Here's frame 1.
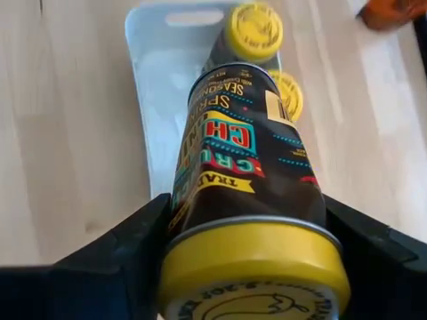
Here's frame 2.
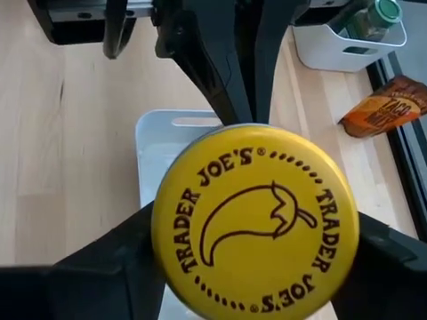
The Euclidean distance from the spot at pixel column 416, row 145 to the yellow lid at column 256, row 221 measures twenty inches.
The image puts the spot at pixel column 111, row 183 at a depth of thirteen inches.
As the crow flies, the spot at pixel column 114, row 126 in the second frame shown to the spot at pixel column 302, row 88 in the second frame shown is eleven inches.
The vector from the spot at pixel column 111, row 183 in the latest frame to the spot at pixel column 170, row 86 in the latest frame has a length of six inches.
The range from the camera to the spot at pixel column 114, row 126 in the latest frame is fourteen inches.
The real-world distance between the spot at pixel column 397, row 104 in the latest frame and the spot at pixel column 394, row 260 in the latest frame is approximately fifteen inches.
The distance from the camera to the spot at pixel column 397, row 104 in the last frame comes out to fifteen inches.
